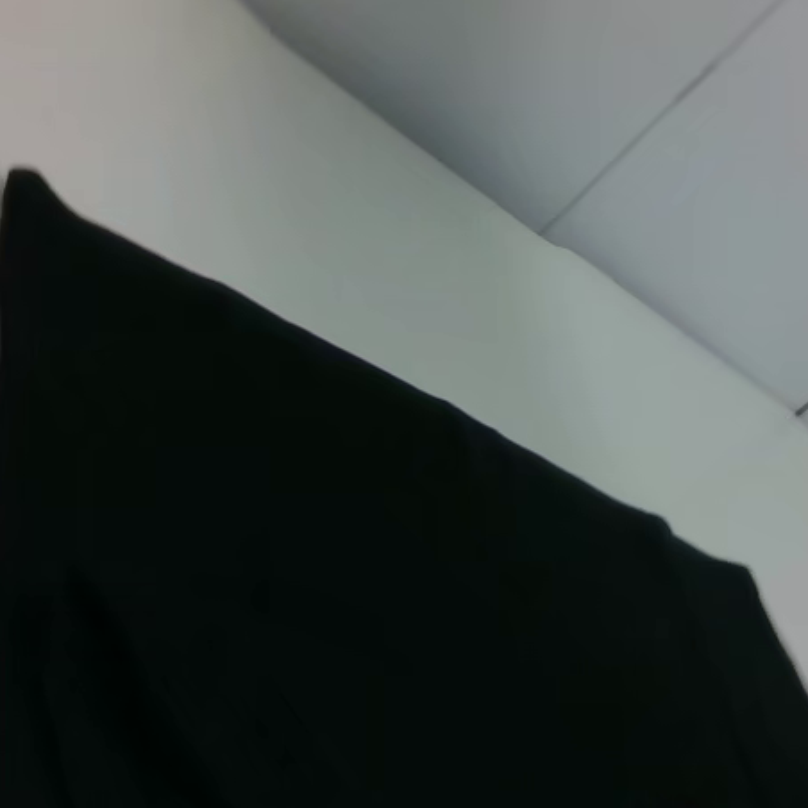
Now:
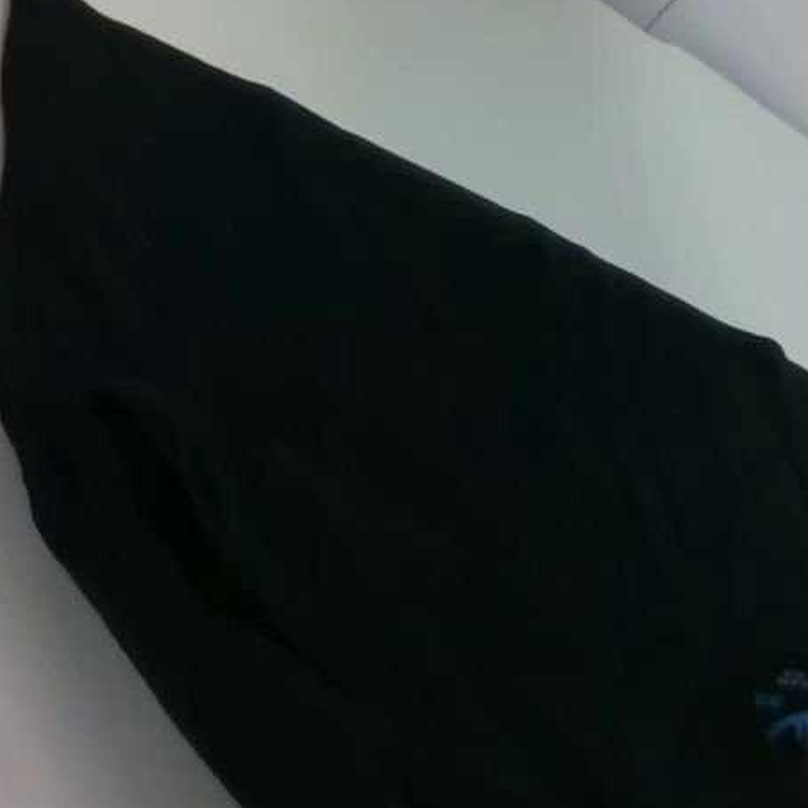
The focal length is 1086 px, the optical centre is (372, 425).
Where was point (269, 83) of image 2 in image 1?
[220, 279]
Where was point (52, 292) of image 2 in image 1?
[40, 466]
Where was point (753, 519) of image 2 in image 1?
[648, 682]
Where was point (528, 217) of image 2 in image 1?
[446, 401]
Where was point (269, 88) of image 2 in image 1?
[222, 284]
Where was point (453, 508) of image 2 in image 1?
[387, 668]
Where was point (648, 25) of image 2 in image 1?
[542, 230]
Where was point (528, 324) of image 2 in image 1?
[448, 499]
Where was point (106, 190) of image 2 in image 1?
[85, 374]
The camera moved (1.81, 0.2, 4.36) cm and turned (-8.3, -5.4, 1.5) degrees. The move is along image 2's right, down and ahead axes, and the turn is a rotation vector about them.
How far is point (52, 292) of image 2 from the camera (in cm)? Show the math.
In image 1: (40, 466)
Lens distortion: small
Without the rotation = (40, 466) rotated by (8.3, 5.4, -1.5) degrees = (147, 316)
Disparity in x = 147 - 52 = 95 px
Pixels from centre = 147 - 372 = -225 px
Depth = (focal length · move right - pixels from centre · move ahead) / disparity = (1086 · 1.81 - (-225) · 4.36) / 95 = (1965.66 - (-981)) / 95 = 2946.66 / 95 = 31.0 cm
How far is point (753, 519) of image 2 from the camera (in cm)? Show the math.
In image 1: (648, 682)
Lens distortion: small
Without the rotation = (648, 682) rotated by (8.3, 5.4, -1.5) degrees = (757, 517)
Disparity in x = 757 - 753 = 4 px, too small to triangulate
Depth by eye ≈ 47.6 cm
